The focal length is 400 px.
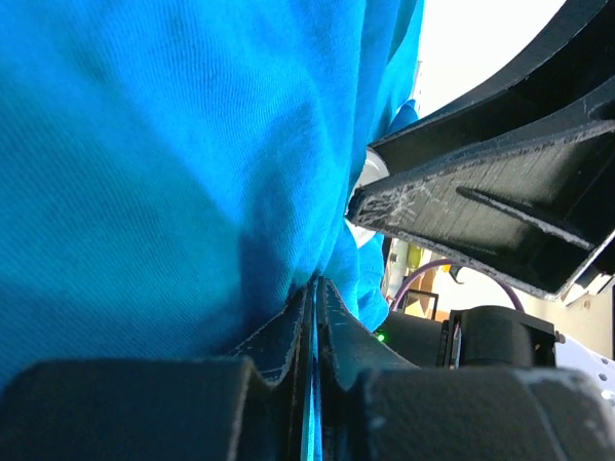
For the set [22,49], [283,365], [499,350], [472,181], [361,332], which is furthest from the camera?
[499,350]

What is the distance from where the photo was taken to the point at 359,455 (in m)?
0.032

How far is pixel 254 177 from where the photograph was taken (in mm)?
88

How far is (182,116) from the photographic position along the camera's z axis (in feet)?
0.215

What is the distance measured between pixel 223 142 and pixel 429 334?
31.3 centimetres

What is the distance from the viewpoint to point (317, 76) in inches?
3.70

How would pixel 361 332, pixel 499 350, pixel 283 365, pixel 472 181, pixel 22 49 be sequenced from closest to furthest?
pixel 22 49
pixel 283 365
pixel 361 332
pixel 472 181
pixel 499 350

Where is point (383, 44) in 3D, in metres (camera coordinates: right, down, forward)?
(0.025, -0.062, 0.132)

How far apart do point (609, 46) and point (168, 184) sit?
17.1 centimetres

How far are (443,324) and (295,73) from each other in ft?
1.040

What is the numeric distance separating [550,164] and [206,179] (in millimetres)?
112

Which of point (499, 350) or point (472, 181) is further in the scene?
point (499, 350)

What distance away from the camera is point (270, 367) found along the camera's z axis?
69mm

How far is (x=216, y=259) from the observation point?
82 mm

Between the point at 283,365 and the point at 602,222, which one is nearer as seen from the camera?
the point at 283,365

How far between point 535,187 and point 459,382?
0.124m

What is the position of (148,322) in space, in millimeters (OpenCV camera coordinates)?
(-27, 16, 68)

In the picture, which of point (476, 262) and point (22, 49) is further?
point (476, 262)

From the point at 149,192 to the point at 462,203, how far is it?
10.7cm

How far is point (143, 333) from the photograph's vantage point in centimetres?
6.7

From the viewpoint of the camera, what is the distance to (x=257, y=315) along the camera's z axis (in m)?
0.102

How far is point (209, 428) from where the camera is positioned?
0.030 m

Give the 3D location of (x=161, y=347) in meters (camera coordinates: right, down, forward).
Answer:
(-0.026, 0.021, 0.073)
